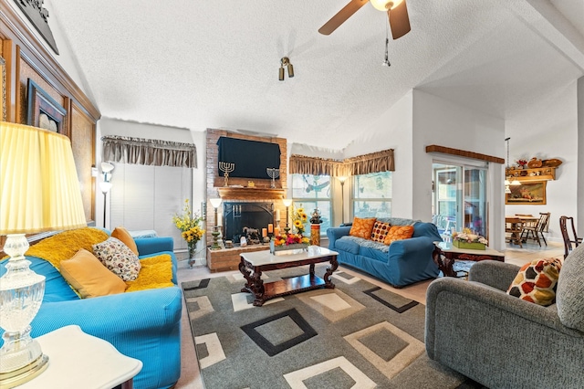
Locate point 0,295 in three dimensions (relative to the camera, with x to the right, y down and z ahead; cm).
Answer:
(-101, 35, 83)

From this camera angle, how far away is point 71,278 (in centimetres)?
158

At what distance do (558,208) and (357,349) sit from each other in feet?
27.0

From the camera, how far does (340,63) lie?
3500 millimetres

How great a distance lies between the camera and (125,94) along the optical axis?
3.42 meters

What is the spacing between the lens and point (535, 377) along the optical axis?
1.24 meters

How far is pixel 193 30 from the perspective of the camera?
8.84 ft

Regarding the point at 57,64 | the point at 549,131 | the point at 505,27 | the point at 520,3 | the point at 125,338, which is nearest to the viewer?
the point at 125,338

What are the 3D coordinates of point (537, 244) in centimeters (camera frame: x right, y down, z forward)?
(629, 127, 618)

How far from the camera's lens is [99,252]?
2.09 meters

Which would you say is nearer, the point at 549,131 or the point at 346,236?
the point at 346,236

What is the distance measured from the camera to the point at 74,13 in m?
2.34

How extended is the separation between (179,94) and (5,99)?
7.10ft

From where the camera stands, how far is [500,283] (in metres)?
1.93

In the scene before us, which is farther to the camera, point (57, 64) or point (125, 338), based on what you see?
point (57, 64)

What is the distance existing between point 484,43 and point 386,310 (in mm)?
4006

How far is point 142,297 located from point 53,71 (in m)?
2.37

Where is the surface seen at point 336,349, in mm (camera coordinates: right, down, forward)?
(346, 1210, 1891)

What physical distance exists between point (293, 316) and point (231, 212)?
2.65m

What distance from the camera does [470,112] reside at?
5.07 meters

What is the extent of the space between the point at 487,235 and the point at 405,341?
4781 millimetres

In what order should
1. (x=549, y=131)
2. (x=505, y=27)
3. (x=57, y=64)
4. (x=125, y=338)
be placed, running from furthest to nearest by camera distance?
(x=549, y=131) > (x=505, y=27) > (x=57, y=64) > (x=125, y=338)

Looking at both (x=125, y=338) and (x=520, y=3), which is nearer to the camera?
(x=125, y=338)
